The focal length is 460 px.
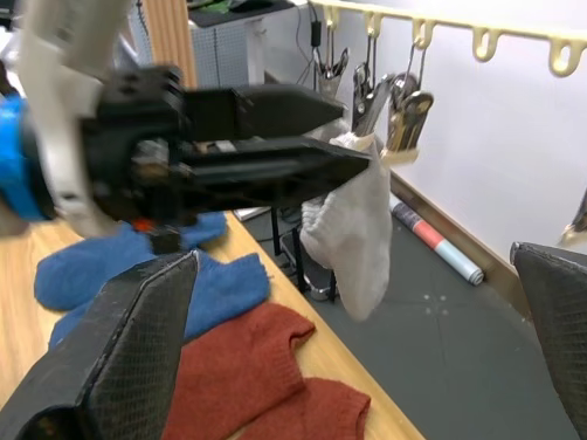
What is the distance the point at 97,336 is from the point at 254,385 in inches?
11.52

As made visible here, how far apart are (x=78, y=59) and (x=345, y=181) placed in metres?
0.100

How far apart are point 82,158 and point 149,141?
23 mm

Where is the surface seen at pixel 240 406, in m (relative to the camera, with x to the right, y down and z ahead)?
(-0.038, 0.133, 0.329)

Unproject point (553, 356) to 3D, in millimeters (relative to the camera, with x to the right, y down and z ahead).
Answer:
(51, 27, 87)

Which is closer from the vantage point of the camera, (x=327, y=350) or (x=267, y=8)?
(x=327, y=350)

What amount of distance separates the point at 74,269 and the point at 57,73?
316 millimetres

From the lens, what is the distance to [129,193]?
6.52 inches

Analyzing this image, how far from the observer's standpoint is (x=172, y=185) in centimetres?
16.6

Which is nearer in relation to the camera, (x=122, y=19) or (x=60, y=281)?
(x=122, y=19)

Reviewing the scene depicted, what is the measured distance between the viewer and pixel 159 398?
0.081m

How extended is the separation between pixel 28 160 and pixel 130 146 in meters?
0.042

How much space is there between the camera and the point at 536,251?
98 millimetres

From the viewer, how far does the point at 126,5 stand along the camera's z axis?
140 millimetres

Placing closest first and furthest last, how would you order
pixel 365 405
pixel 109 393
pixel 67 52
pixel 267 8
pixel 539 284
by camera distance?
pixel 109 393, pixel 539 284, pixel 67 52, pixel 365 405, pixel 267 8

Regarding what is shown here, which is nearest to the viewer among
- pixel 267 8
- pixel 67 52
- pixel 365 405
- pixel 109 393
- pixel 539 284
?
pixel 109 393

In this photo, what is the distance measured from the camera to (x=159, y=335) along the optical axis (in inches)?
3.24

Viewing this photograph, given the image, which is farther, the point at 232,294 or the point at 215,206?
the point at 232,294

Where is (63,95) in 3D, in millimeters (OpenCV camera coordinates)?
(-74, -40, 149)

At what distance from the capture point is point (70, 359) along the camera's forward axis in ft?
0.215

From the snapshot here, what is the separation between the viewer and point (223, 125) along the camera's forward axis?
21.3 centimetres

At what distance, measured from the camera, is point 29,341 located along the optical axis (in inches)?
14.75
